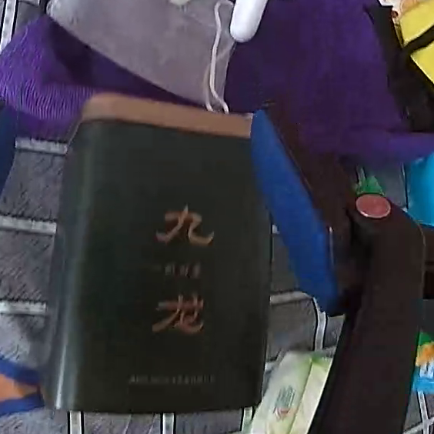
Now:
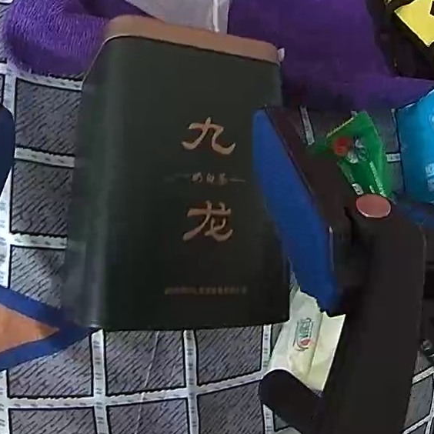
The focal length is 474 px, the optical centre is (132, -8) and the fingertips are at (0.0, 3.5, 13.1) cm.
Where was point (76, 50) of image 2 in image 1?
[57, 119]
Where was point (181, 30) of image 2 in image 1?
[164, 108]
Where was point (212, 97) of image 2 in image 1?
[193, 184]
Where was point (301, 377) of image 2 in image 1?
out of view
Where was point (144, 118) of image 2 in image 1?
[118, 206]
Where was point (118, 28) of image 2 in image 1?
[95, 109]
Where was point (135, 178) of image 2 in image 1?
[106, 266]
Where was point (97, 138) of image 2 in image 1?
[73, 218]
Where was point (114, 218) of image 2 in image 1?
[84, 303]
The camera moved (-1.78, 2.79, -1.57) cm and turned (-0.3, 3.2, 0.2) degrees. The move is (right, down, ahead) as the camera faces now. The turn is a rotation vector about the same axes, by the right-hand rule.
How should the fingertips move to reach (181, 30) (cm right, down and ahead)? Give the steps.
In image 1: (164, 108)
Lens distortion: small
Without the rotation = (164, 108) rotated by (0.3, -3.2, -0.2) degrees = (138, 105)
Parallax in y = 105 - 30 = 75 px
Pixels from centre = 105 - (-8) = 113 px
Depth = (focal length * move down - pixels from centre * move ahead) / parallax = (474 * 2.79 - 113 * (-1.57)) / 75 = (1322.46 - (-177.41)) / 75 = 1499.87 / 75 = 20.0 cm
Right of the camera = (x - centre x) * depth / focal length = (181 - 132) * 20.0 / 474 = 2.1 cm
Down from the camera = (y - centre y) * depth / focal length = (30 - (-8)) * 20.0 / 474 = 1.6 cm
Offset = (right, down, depth) - fingertips = (2.1, 1.6, 20.0) - (0.0, 3.5, 13.1) = (2.1, -1.9, 6.9) cm
Between the fingers? no
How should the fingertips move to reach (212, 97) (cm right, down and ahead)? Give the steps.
In image 1: (193, 184)
Lens distortion: too large to triangulate
Depth by eye ≈ 17.8 cm
Right of the camera = (x - centre x) * depth / focal length = (212 - 132) * 17.8 / 474 = 3.0 cm
Down from the camera = (y - centre y) * depth / focal length = (97 - (-8)) * 17.8 / 474 = 3.9 cm
Offset = (right, down, depth) - fingertips = (3.0, 3.9, 17.8) - (0.0, 3.5, 13.1) = (3.0, 0.4, 4.7) cm
Between the fingers? no
